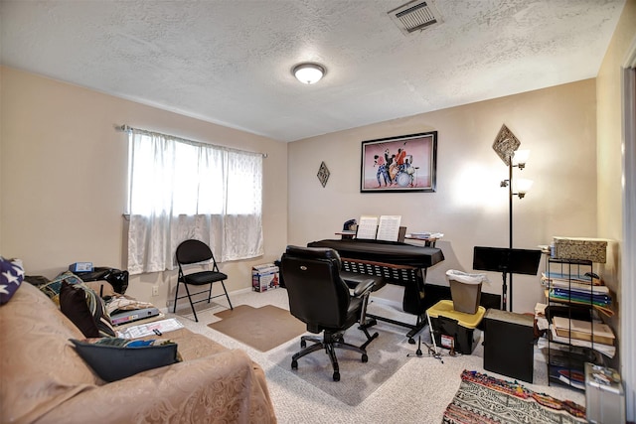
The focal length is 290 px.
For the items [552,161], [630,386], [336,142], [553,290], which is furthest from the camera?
[336,142]

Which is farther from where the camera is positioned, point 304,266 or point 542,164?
point 542,164

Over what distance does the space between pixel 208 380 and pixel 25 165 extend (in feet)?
9.55

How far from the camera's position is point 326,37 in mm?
2082

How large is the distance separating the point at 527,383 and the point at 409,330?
1.12 meters

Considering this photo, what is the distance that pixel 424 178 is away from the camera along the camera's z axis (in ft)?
12.1

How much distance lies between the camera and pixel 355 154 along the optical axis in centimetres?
437

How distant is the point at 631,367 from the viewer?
66.6 inches

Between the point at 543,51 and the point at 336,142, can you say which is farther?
the point at 336,142

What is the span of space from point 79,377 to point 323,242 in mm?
2914

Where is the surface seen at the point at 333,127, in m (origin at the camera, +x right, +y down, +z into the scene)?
(0.24, -1.30, 4.41)

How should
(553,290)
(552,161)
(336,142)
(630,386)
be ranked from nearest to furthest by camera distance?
(630,386) → (553,290) → (552,161) → (336,142)

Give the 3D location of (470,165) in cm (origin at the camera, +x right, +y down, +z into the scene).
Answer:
(178, -55, 334)

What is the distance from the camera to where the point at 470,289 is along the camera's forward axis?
263 centimetres

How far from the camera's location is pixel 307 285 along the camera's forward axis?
2236 mm

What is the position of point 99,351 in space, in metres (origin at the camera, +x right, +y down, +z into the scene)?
(-0.80, 0.51, 1.05)

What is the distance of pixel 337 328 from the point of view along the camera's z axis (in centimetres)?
222

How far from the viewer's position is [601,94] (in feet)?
8.01

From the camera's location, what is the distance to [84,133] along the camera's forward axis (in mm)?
2979

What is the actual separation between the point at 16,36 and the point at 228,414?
2954 mm

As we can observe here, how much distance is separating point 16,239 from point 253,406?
284 cm

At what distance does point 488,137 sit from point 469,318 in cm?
199

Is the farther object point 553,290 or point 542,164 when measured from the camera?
point 542,164
